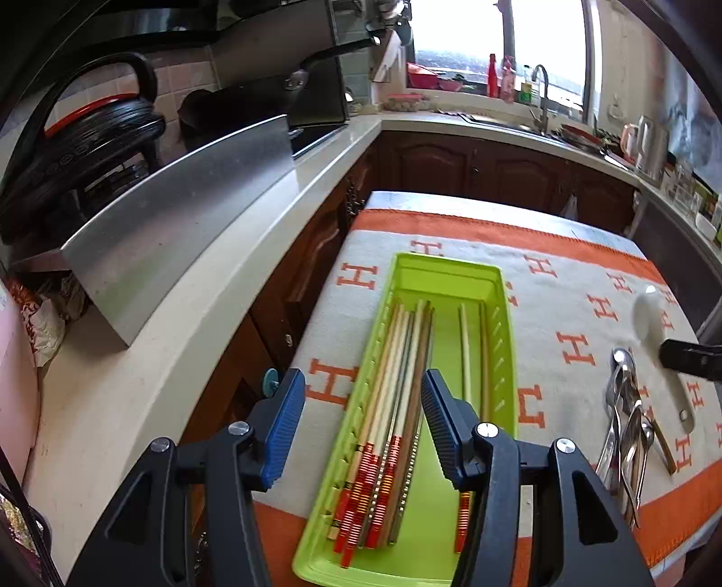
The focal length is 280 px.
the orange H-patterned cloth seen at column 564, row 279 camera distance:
0.318 m.
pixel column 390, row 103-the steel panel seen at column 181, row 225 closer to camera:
The steel panel seen at column 181, row 225.
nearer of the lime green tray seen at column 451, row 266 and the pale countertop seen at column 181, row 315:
The pale countertop.
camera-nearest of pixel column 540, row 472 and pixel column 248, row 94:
Pixel column 540, row 472.
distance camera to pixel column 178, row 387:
0.142 m.
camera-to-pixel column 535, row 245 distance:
0.375 m.
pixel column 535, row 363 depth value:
0.232 m.
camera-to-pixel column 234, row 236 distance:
0.237 m.
